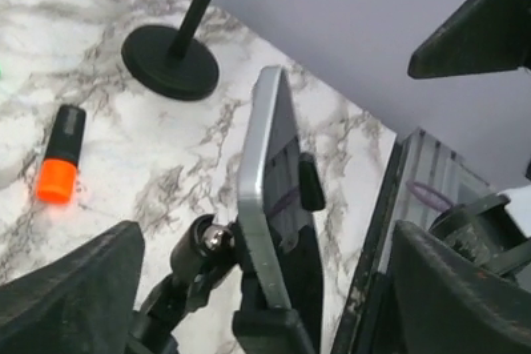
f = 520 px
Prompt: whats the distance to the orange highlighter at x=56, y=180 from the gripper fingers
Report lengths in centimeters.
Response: 32

